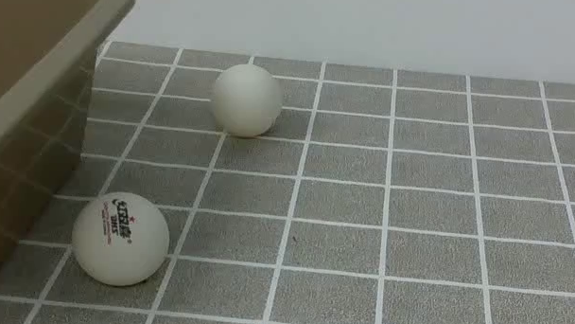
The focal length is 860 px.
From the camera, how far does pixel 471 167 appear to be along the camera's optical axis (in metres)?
0.48

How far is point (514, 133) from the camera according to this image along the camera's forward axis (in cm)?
51.7

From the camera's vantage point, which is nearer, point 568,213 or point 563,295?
point 563,295

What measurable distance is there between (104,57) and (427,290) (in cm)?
30.6

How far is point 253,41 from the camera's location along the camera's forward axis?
600 mm

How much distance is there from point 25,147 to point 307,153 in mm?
170

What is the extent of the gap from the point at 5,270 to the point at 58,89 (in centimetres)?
9.6

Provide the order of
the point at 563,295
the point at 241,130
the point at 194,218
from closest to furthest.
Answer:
the point at 563,295
the point at 194,218
the point at 241,130

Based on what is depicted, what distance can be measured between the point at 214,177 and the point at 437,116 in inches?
6.07

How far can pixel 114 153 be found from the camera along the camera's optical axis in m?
0.48

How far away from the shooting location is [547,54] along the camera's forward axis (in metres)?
0.57

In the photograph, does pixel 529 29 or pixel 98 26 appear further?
pixel 529 29

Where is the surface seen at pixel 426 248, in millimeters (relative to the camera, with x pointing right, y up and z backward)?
(68, -42, -413)

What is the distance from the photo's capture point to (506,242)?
0.42 m

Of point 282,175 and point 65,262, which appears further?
point 282,175

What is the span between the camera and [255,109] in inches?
19.41

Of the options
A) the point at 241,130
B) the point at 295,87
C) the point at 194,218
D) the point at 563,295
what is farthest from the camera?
the point at 295,87

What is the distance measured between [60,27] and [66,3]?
0.01 meters

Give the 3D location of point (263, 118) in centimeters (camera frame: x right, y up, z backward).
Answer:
(-1.4, 2.4, -49.7)

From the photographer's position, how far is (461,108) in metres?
0.54

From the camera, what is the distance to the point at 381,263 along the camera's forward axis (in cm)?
40.2

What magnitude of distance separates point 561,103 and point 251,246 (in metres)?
0.25

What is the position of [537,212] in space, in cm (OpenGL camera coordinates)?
(13.1, -2.6, -44.2)
